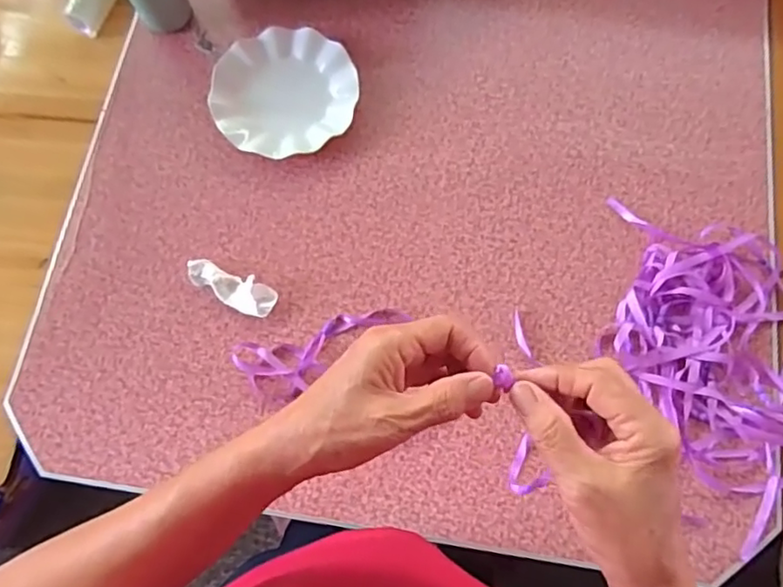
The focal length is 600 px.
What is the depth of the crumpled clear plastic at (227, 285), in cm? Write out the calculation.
Opposite edges: (187, 262), (274, 307)
Actual size: about 11.6 cm
Size in the image = sqrt((274 - 187)^2 + (307 - 262)^2) = 98 px
Depth = focal length * actual size / size in the image = 600 * 11.6 / 98 = 71.0 cm
